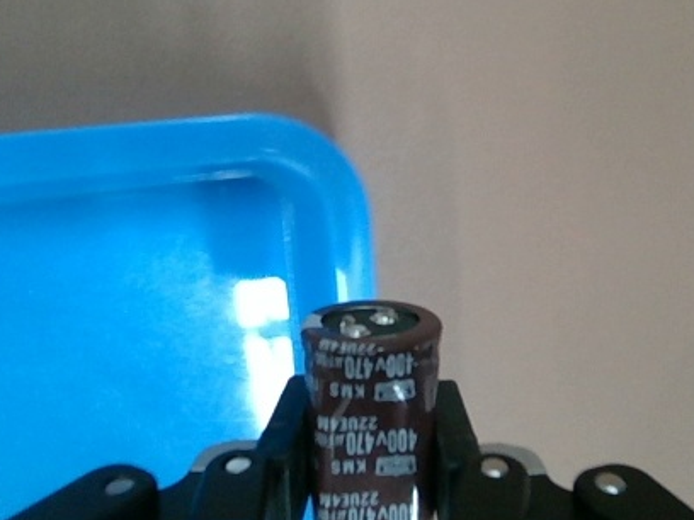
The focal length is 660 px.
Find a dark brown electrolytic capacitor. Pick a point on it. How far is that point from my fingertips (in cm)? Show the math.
Where the fingertips would meet: pixel (374, 439), depth ~ 16.4 cm
Dark brown electrolytic capacitor: pixel (371, 396), depth ~ 12.5 cm
Forward = object depth - fingertip depth = 12.5 - 16.4 = -3.9 cm
Right of the fingertips ~ 0.2 cm
Down from the fingertips ~ -2.3 cm
Distance = sqrt(forward**2 + right**2 + down**2) = sqrt((-3.9)**2 + 0.2**2 + (-2.3)**2) = 4.5 cm
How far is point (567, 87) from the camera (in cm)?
26.1
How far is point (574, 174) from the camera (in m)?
0.27
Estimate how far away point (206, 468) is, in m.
0.12
